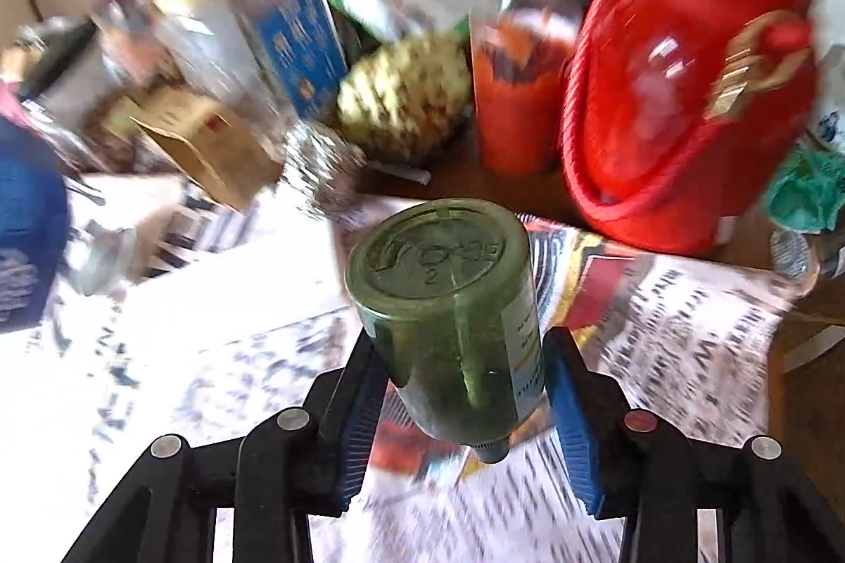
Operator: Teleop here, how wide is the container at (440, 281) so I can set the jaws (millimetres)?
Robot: Side to side, the width of the container at (440, 281) is about 37 millimetres.
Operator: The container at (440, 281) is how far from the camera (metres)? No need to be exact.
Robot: The distance between the lens and the container at (440, 281) is 0.09 metres.
